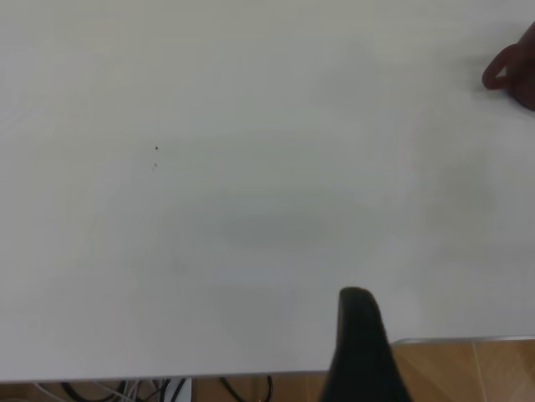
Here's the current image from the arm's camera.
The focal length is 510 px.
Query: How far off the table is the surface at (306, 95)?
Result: Its height is 0.0 in.
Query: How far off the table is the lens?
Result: The camera is at 18.5 in.
